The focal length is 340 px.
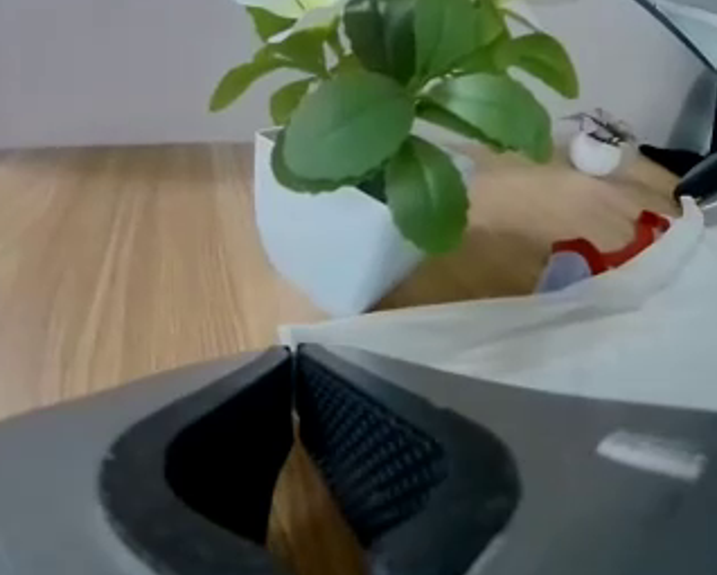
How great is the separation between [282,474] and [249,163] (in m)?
0.20

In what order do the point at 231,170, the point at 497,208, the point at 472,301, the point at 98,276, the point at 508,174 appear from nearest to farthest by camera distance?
the point at 98,276, the point at 472,301, the point at 231,170, the point at 497,208, the point at 508,174

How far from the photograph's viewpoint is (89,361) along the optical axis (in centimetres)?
10.3

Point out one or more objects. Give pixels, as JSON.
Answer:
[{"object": "cloth", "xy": [636, 312]}]

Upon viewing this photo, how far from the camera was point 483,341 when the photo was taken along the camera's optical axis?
15.9 centimetres

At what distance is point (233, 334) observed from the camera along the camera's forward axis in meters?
0.13

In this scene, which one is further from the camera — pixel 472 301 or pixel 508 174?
pixel 508 174

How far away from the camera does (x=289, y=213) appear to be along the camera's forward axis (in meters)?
0.13

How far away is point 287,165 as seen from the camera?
0.07 m

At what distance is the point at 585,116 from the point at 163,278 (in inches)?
18.58

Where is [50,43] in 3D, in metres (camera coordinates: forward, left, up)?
(0.131, 0.208, 0.154)

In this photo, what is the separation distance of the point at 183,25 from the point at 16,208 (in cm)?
16.8

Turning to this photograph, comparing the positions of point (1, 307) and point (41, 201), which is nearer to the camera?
point (1, 307)

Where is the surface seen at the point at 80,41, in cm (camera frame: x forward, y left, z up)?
(14.0, 18.8, 15.8)

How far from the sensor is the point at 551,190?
31.2 cm

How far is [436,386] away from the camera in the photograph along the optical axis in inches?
3.61

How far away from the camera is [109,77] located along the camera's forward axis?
0.553 feet

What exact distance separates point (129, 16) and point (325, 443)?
268mm
